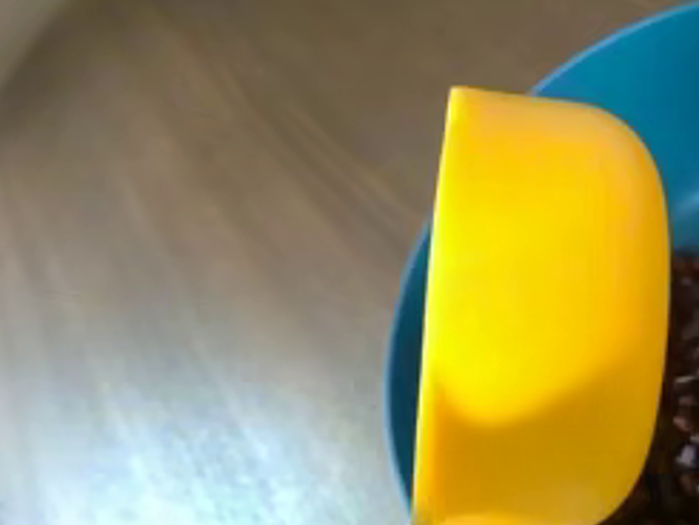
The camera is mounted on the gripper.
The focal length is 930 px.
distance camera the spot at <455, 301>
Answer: 10 cm
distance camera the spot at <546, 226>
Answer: 11 cm
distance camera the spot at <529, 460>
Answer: 10 cm
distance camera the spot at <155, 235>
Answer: 59 cm
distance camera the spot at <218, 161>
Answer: 58 cm
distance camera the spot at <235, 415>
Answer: 46 cm
